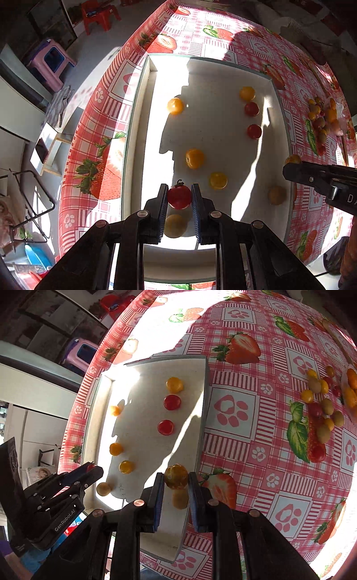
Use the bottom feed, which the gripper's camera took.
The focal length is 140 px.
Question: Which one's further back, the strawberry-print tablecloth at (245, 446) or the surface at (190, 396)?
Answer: The surface at (190, 396)

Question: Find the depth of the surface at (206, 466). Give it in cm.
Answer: Roughly 17.4 cm

